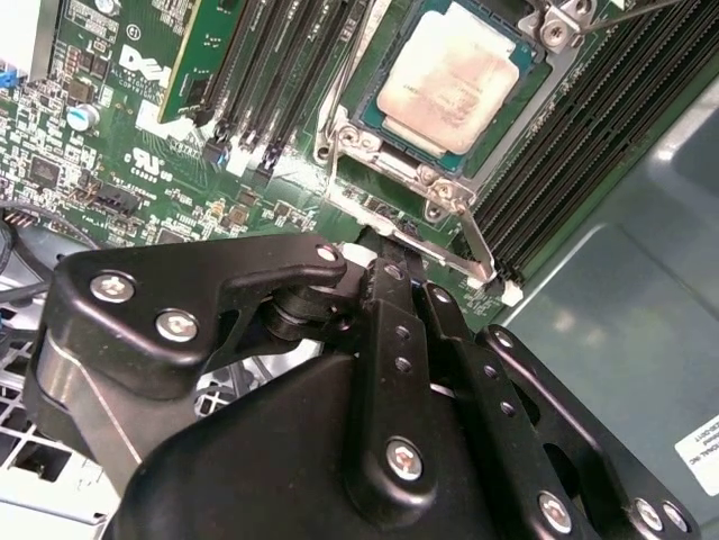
**Question:** Judging by depth only, is point <686, 75> nearer to the viewer than point <417, 447>? Format: JSON
**Answer:** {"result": false}

**Question:** Next, the distance between point <417, 447> and point <680, 342>. Use centimeters. No need to be exact. Format: JSON
**Answer:** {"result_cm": 12}

**Question:** From where this photo was taken, how far away is point <680, 342> in centimeters? No need to be exact. Format: JSON
**Answer:** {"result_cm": 14}

**Question:** is the camera less than 8 cm away from point <445, 518>
Format: JSON
**Answer:** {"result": true}

**Question:** Checking: how far is point <370, 61> from my camera right now in centimeters? No need to be exact. Format: JSON
**Answer:** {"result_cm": 17}

**Question:** how far away is point <172, 289> from the camera in this shot
Use centimeters. No need to be exact. Format: JSON
**Answer:** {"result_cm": 8}

**Question:** does point <190, 296> sit further than 4 cm away from the lens
Format: JSON
**Answer:** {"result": true}

**Question:** Distance, point <190, 296> to point <445, 518> in centimeters? No need to be exact. Format: JSON
**Answer:** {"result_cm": 5}

